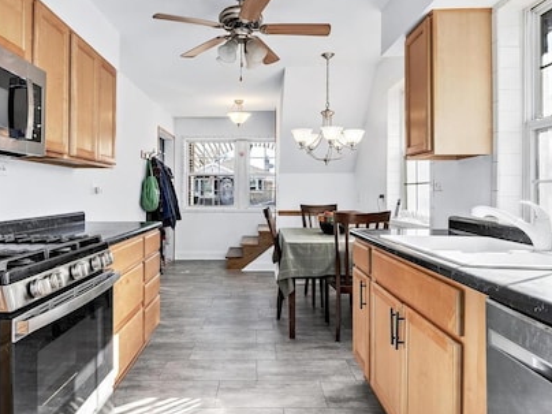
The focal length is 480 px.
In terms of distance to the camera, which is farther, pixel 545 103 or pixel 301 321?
pixel 301 321

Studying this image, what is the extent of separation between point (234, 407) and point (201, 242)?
214 inches

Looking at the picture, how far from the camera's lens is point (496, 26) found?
256 cm

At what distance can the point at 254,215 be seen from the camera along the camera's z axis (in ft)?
25.5

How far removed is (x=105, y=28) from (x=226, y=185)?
4.43 metres

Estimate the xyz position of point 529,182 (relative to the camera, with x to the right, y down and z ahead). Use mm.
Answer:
(1275, -124, 2487)

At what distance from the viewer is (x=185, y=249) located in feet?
25.4

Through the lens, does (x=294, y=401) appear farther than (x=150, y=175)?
No

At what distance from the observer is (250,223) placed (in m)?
7.78

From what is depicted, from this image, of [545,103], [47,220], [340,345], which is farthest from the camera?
[340,345]

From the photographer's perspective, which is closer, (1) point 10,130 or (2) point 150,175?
(1) point 10,130

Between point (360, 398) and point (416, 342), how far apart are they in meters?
0.96

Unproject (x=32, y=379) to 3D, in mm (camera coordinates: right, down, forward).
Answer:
(-727, 512, 1368)

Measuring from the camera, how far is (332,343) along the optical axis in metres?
3.51

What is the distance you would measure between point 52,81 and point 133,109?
319 centimetres

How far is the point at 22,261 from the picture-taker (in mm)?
1403

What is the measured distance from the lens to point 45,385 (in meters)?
1.46

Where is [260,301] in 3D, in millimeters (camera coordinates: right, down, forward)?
(-169, 966, 4854)

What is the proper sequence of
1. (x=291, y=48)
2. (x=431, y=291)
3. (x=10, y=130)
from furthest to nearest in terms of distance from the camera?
(x=291, y=48)
(x=10, y=130)
(x=431, y=291)

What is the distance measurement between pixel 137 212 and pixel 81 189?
7.58 feet

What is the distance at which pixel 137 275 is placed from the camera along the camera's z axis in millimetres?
2916

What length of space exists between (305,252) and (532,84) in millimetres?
1903

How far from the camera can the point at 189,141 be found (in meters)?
7.91
